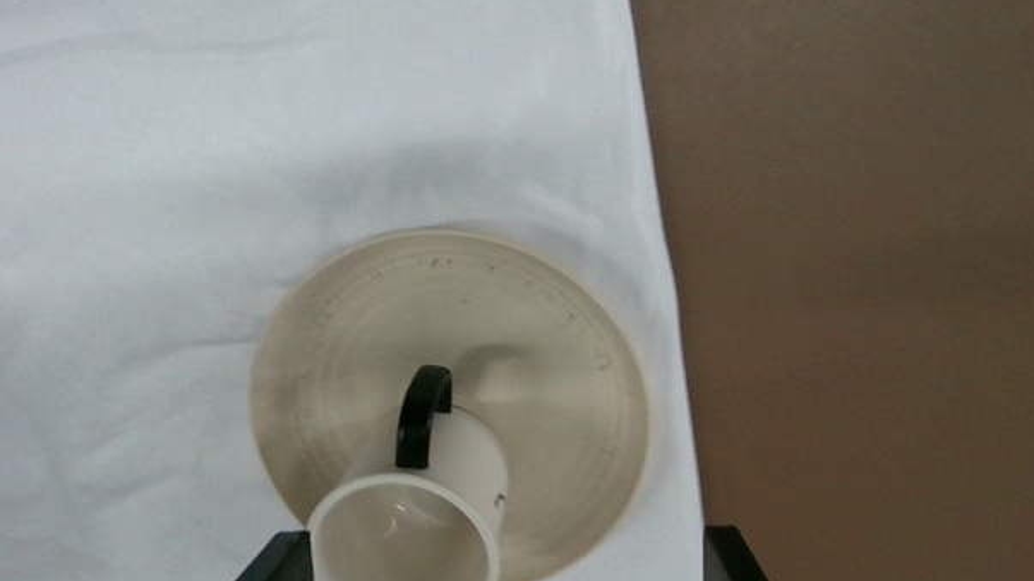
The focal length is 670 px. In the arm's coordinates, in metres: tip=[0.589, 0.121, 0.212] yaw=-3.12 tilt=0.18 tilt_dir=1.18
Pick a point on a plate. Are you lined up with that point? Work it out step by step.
Plate: pixel (541, 340)
Spot straight below the gripper: (557, 299)
Offset right in the image ≈ -0.010 m
Offset up in the image ≈ -0.025 m
Image right, in the arm's axes = (cos(yaw), sin(yaw)) = (cos(-3.12), sin(-3.12)) = (-1.000, -0.022)
Image up, in the arm's axes = (-sin(yaw), cos(yaw)) = (0.022, -1.000)
Move = offset right × image right + offset up × image up = -0.010 × (-1.000, -0.022) + (-0.025) × (0.022, -1.000) = (0.009, 0.025) m
New position = tip + move = (0.589, 0.121) + (0.009, 0.025) = (0.598, 0.146) m
Length of the move = √(0.009² + 0.025²) = 0.027 m
Lined up (within 0.02 m)? 0.027 ≥ 0.02, so no
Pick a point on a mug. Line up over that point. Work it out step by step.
Mug: pixel (412, 551)
Spot straight below the gripper: (557, 299)
Offset right in the image ≈ -0.090 m
Offset up in the image ≈ -0.161 m
Image right, in the arm's axes = (cos(yaw), sin(yaw)) = (cos(-3.12), sin(-3.12)) = (-1.000, -0.022)
Image up, in the arm's axes = (-sin(yaw), cos(yaw)) = (0.022, -1.000)
Move = offset right × image right + offset up × image up = -0.090 × (-1.000, -0.022) + (-0.161) × (0.022, -1.000) = (0.086, 0.163) m
New position = tip + move = (0.589, 0.121) + (0.086, 0.163) = (0.675, 0.284) m
Length of the move = √(0.086² + 0.163²) = 0.184 m
Lined up before the move (within 0.02 m)? 0.184 ≥ 0.02, so no
